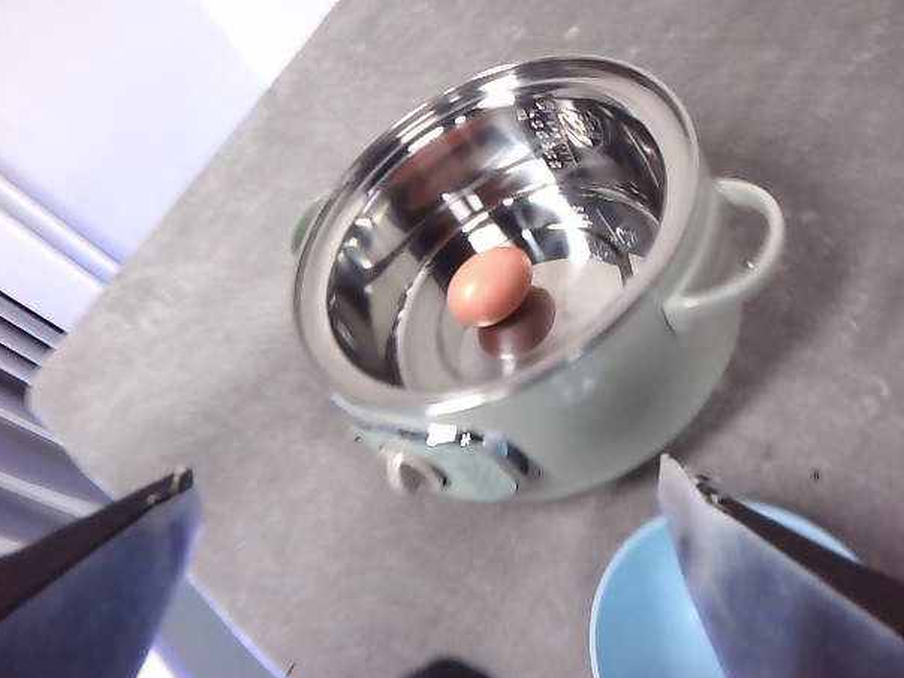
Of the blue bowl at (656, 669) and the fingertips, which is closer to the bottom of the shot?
the blue bowl at (656, 669)
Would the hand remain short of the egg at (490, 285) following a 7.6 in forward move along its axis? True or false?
true
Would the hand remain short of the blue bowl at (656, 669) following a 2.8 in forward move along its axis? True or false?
true
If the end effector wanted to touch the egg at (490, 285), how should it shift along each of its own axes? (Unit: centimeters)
3.3 cm right, 3.3 cm down, 27.7 cm forward
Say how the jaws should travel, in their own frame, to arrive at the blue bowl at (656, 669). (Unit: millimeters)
104 mm right, 181 mm down, 129 mm forward
